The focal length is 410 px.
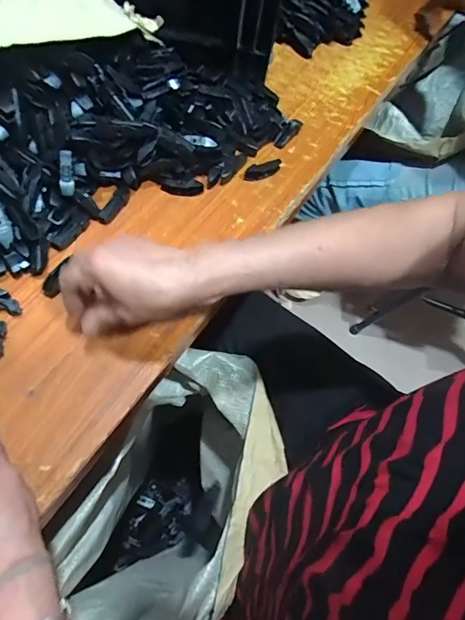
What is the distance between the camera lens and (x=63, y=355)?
15.73 inches

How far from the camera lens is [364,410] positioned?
48.1cm

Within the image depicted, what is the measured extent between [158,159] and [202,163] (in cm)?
5.8

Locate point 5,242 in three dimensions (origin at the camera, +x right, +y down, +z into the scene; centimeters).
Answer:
(-23.8, -7.0, 41.4)

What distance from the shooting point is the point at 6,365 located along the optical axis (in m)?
0.388

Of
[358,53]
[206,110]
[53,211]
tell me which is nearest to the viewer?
[53,211]

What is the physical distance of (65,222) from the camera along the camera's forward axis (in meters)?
0.451

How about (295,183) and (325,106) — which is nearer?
(295,183)

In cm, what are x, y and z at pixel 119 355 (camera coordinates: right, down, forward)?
(-11.5, 4.7, 40.7)

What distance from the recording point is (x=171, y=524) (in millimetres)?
787

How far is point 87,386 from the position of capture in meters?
0.388

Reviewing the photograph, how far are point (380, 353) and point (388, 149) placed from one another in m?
0.555

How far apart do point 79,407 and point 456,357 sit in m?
1.027

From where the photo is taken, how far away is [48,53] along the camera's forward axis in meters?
0.426

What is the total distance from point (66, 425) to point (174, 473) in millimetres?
501

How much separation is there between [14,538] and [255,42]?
607 mm

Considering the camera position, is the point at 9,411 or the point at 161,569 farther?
the point at 161,569

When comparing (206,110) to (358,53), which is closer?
(206,110)

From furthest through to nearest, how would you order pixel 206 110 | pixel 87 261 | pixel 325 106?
pixel 325 106 → pixel 206 110 → pixel 87 261

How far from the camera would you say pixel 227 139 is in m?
0.538

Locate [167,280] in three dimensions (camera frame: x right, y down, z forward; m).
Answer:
(-0.054, -0.023, 0.331)

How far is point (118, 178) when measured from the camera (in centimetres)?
49.0

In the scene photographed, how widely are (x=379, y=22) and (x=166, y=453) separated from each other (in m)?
0.856
